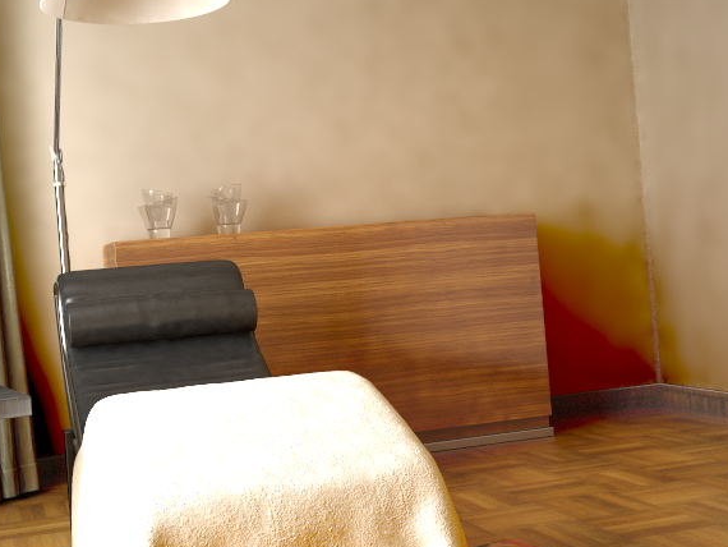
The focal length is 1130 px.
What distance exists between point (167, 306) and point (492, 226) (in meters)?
1.63

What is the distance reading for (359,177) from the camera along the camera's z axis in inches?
188

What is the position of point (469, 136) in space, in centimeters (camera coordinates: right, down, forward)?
(46, -60, 494)

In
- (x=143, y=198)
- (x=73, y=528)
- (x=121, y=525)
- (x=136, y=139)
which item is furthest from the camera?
(x=136, y=139)

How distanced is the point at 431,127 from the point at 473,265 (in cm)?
75

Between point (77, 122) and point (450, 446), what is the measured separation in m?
1.94

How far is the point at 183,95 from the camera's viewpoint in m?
4.53

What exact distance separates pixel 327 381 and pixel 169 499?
1.82ft

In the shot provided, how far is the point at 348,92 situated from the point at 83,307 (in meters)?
1.90

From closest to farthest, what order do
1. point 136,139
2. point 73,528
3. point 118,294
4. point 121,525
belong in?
point 121,525 < point 73,528 < point 118,294 < point 136,139

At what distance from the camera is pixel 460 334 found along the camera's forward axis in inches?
174

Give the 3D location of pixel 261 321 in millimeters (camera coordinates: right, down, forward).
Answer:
(-381, 177, 4170)

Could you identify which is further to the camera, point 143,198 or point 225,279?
point 143,198

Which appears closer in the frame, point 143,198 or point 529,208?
point 143,198

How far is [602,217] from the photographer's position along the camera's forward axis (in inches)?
203

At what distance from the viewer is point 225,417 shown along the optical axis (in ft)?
7.43

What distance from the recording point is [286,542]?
6.57ft

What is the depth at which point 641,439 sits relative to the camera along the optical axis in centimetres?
435

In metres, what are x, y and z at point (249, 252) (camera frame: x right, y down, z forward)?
(-0.42, -0.08, 4.16)

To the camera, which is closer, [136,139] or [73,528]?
[73,528]

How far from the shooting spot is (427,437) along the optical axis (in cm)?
441

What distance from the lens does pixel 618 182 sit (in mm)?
5176

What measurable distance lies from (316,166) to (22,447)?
163cm
